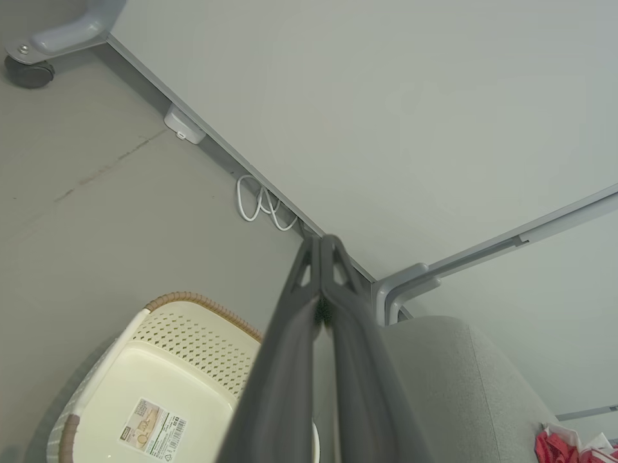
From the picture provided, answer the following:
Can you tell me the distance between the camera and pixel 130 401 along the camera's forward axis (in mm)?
447

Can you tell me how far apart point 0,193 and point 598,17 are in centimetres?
98.7

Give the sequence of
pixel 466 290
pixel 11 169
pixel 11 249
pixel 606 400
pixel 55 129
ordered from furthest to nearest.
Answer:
1. pixel 606 400
2. pixel 466 290
3. pixel 55 129
4. pixel 11 169
5. pixel 11 249

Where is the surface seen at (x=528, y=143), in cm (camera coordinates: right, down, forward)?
(47.4, -19.1, 62.9)

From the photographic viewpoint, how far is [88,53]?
2.213 feet

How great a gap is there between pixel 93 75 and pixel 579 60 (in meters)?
0.958

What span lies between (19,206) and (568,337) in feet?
4.789

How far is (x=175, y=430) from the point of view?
1.544 ft

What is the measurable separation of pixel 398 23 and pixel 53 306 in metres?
0.705

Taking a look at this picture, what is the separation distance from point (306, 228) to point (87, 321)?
0.609 meters

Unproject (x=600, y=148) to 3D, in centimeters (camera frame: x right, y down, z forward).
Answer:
(62.8, -17.8, 60.5)

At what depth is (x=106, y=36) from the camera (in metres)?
0.639

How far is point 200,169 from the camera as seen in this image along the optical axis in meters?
0.767

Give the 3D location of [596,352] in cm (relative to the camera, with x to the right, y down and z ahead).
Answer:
(100.8, 42.7, 100.3)

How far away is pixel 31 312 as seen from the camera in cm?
42.2

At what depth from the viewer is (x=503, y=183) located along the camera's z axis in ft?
2.299

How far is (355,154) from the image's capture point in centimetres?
71.9

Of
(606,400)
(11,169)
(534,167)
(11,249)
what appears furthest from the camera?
(606,400)

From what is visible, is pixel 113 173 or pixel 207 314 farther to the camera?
pixel 113 173

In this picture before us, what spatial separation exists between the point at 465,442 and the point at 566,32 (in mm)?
719

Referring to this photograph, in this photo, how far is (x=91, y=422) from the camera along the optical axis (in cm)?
40.4

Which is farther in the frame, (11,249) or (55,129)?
(55,129)

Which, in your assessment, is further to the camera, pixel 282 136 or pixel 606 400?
pixel 606 400
